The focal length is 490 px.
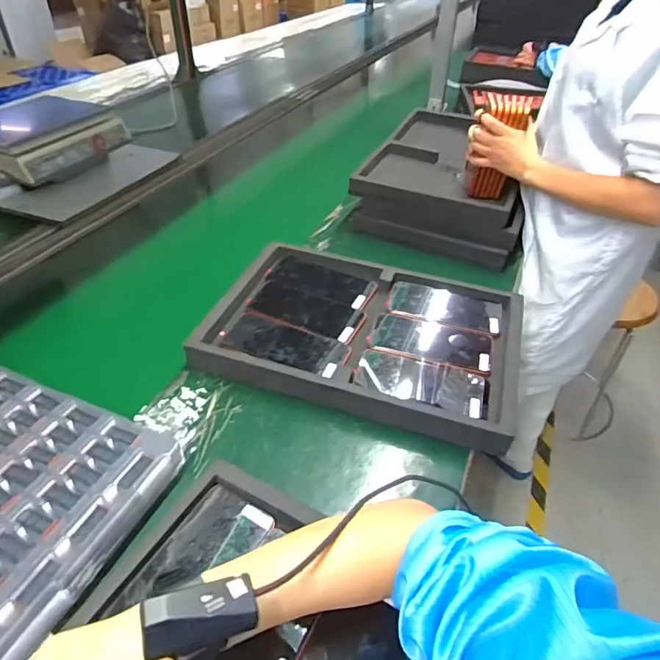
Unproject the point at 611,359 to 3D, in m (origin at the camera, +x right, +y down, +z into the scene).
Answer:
(0.907, 0.096, 1.583)

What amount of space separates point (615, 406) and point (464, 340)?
118.0 cm

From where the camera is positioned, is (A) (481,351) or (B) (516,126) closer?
(A) (481,351)

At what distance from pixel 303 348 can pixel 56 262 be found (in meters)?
1.018

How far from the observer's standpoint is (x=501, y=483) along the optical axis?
1.348m

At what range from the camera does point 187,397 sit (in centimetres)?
63.4

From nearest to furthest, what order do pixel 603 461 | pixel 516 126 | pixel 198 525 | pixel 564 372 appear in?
1. pixel 198 525
2. pixel 516 126
3. pixel 564 372
4. pixel 603 461

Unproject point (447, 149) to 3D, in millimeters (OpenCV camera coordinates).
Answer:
(260, -397, 1079)

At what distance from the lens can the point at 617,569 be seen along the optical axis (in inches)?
44.76

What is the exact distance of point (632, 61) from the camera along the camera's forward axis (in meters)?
0.710

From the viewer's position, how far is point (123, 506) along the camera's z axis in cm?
47.1

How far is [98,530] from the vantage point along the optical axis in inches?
17.85

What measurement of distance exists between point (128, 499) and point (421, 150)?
90.5 cm

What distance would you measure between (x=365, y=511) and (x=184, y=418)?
11.50 inches

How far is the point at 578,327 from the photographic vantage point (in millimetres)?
955

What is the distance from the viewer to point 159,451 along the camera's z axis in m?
0.514

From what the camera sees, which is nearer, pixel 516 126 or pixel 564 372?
pixel 516 126

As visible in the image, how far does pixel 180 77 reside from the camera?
1.867 meters

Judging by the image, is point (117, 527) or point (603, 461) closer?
point (117, 527)

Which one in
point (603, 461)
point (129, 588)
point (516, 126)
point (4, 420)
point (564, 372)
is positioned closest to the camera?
point (129, 588)

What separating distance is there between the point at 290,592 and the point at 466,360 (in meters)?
0.405

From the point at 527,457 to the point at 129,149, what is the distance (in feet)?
4.507

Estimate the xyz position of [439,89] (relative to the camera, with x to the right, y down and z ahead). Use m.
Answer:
(0.347, -0.765, 1.559)
